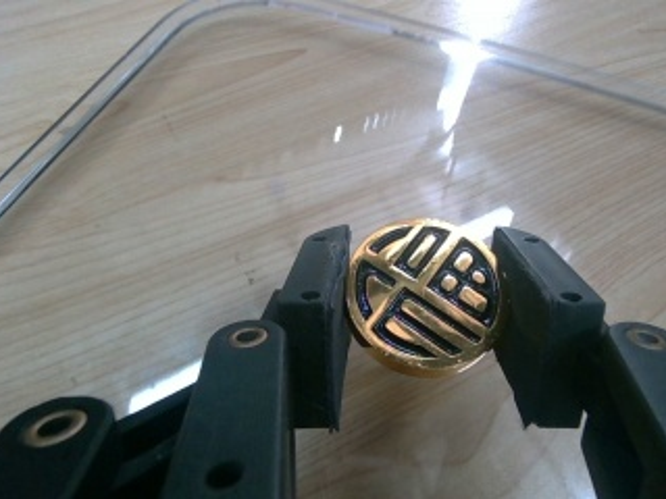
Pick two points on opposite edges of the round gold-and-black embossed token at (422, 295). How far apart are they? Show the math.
Actual size ~ 3.2 cm
Endpoints: (422, 221), (422, 373)
Apparent size = 373 - 221 = 152 px
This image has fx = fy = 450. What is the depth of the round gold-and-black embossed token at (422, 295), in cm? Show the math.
Depth = focal length * actual size / apparent size = 450 * 3.2 / 152 = 9.5 cm
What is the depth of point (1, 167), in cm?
14.9
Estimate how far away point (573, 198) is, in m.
0.16
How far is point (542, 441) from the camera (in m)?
0.11
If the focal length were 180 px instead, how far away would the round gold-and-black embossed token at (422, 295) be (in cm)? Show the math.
Depth = focal length * actual size / apparent size = 180 * 3.2 / 152 = 3.8 cm
